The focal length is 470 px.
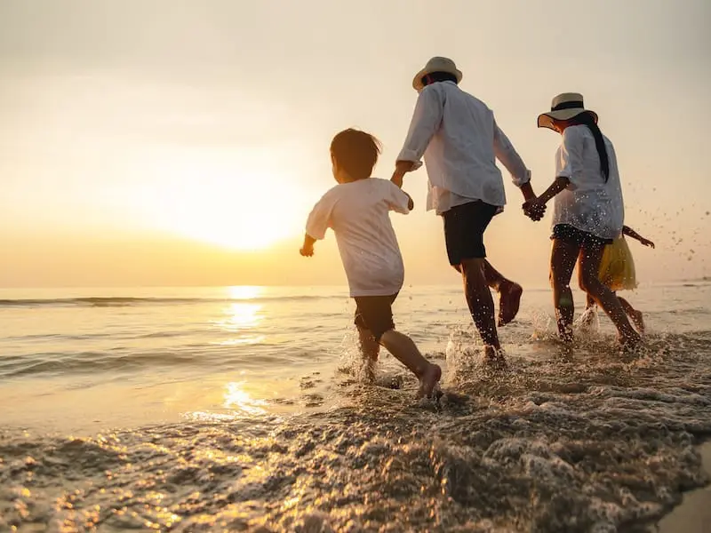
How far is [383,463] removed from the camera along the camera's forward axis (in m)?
1.76

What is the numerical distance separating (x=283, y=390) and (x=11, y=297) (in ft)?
68.7

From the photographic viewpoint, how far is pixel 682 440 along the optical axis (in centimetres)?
191

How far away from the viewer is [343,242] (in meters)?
3.19

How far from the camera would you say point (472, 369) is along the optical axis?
3539 millimetres

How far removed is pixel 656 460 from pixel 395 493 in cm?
96

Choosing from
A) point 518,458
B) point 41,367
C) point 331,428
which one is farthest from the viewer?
point 41,367

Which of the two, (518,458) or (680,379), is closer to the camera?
(518,458)

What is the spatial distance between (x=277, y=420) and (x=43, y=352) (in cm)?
400

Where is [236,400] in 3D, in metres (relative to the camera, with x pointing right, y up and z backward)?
(-0.77, -0.86, -2.99)

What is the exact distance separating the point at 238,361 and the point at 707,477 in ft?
12.2

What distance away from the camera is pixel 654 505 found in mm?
1423

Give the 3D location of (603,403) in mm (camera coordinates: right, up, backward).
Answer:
(1254, -696, -2400)

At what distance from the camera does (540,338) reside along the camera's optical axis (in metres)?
5.48

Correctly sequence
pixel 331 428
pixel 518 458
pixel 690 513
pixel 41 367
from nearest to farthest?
pixel 690 513, pixel 518 458, pixel 331 428, pixel 41 367

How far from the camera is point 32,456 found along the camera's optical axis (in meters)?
1.98

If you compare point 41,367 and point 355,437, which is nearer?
point 355,437

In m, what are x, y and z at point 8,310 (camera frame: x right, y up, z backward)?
(-9.77, -1.24, -12.87)

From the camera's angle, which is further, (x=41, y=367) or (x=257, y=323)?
(x=257, y=323)

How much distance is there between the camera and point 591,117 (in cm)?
450

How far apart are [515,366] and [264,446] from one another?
2292mm

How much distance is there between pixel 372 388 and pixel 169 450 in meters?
1.46

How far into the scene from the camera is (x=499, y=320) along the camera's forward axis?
12.7 feet
